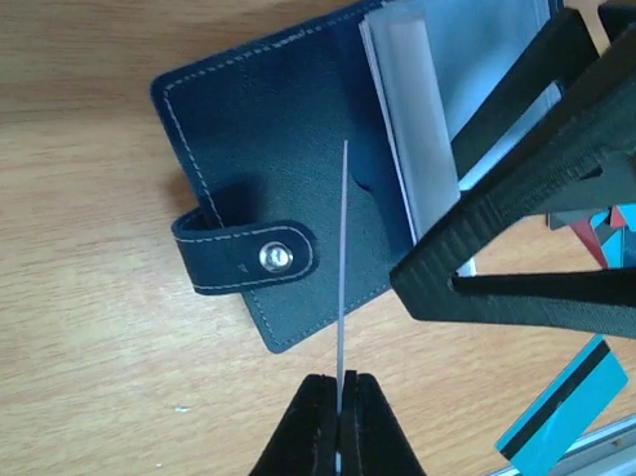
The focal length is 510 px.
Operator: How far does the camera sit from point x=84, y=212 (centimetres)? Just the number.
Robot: 15.8
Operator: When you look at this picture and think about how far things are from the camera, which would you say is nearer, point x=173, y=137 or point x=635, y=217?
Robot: point x=173, y=137
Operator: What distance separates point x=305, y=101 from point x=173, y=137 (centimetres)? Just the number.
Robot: 4.3
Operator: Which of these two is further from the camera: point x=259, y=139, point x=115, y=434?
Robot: point x=115, y=434
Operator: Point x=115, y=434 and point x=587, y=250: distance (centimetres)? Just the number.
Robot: 22.6
